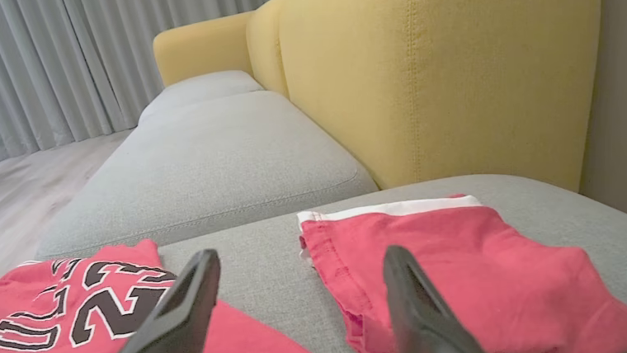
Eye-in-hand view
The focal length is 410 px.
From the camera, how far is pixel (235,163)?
About 71.0 cm.
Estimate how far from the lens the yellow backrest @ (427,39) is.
Roughly 55.7 cm.
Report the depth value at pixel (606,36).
Roughly 60.9 cm.
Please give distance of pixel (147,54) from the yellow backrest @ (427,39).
The distance is about 327.8 cm.
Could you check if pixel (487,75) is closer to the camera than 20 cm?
nope
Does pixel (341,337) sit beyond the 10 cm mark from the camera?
yep
